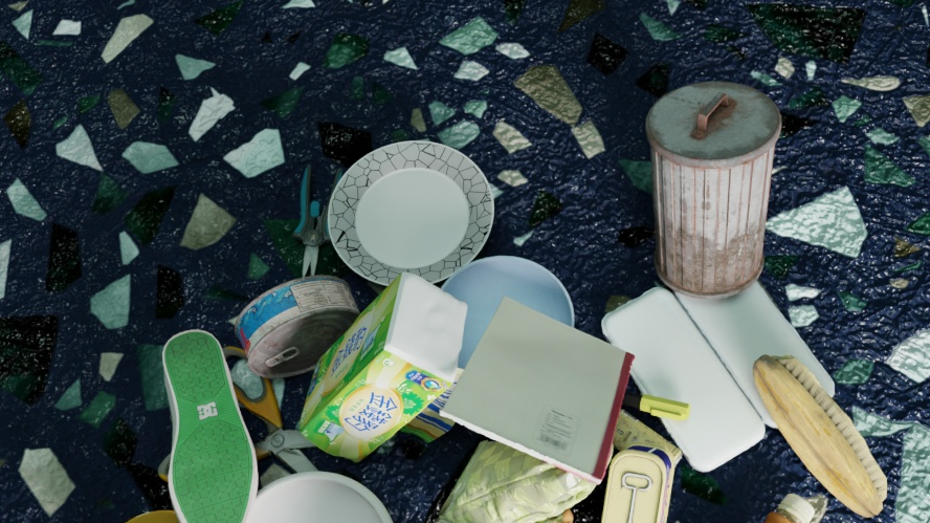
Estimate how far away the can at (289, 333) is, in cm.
101.9
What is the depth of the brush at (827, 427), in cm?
97.9
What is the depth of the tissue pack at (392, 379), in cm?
96.6
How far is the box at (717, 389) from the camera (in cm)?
104.6
